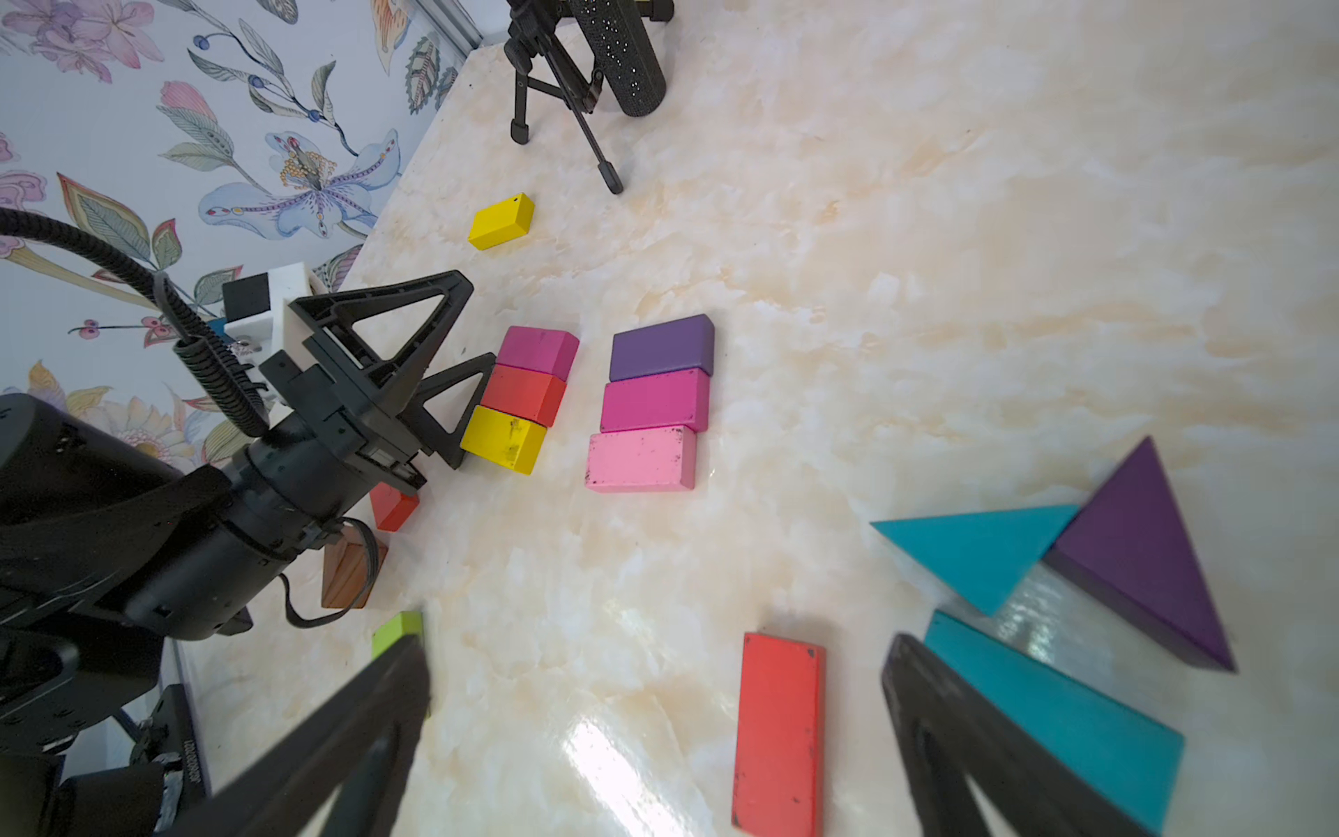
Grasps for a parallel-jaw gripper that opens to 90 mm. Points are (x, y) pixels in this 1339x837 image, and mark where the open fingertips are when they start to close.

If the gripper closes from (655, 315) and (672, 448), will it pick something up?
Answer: No

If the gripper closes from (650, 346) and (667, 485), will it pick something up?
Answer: No

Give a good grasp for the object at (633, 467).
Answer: [[601, 392], [732, 400]]

